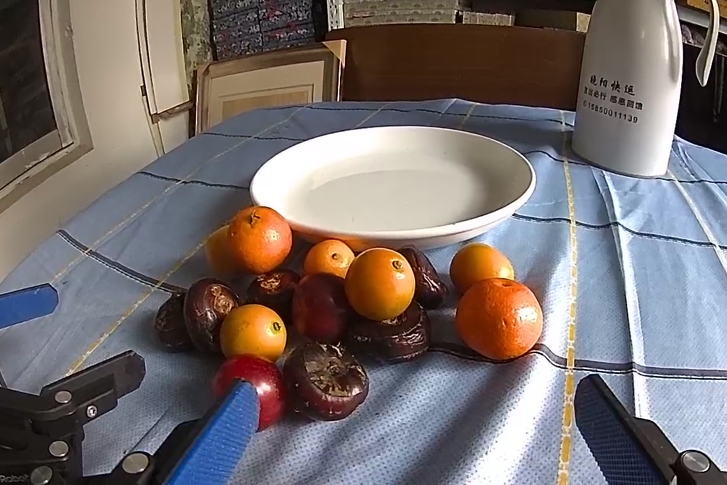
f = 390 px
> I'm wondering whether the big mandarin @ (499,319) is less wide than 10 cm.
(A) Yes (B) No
A
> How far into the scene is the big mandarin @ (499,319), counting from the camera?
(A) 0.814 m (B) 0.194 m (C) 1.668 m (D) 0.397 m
B
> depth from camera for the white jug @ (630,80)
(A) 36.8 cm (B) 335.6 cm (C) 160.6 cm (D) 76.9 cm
A
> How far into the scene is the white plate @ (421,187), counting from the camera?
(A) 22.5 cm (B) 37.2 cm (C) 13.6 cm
B
